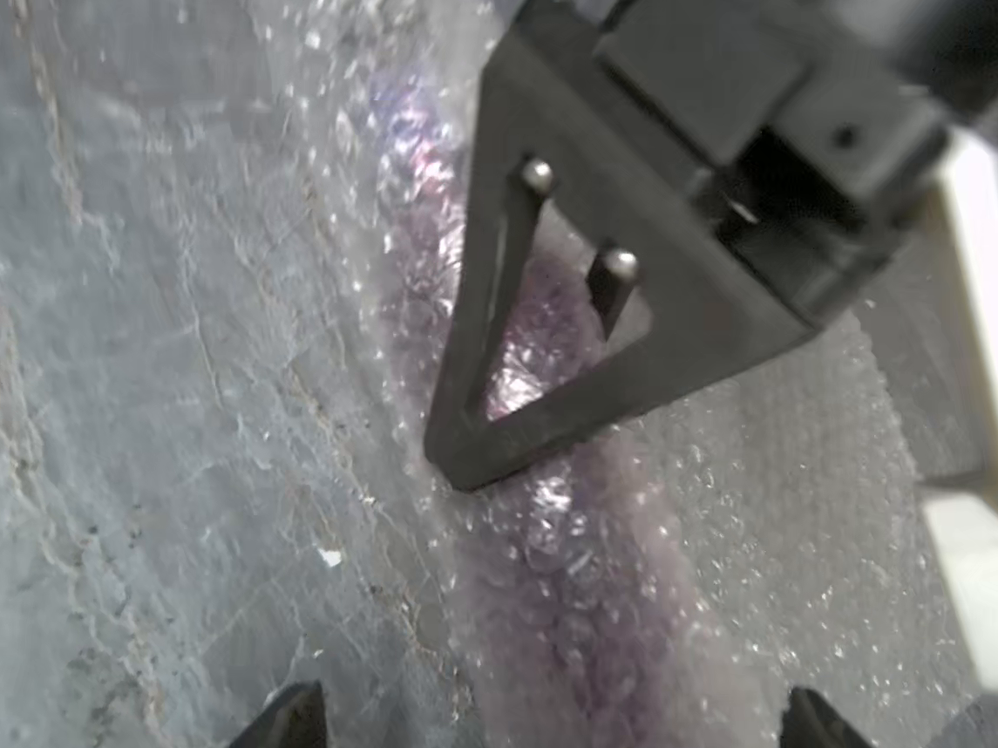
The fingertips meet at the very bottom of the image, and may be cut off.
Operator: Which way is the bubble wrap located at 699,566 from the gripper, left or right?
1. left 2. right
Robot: 2.
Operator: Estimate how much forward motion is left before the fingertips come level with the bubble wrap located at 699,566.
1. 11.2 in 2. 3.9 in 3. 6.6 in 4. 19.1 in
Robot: 2.
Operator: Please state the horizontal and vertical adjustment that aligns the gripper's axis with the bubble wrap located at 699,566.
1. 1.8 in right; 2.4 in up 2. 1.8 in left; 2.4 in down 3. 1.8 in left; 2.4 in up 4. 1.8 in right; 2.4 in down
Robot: 4.
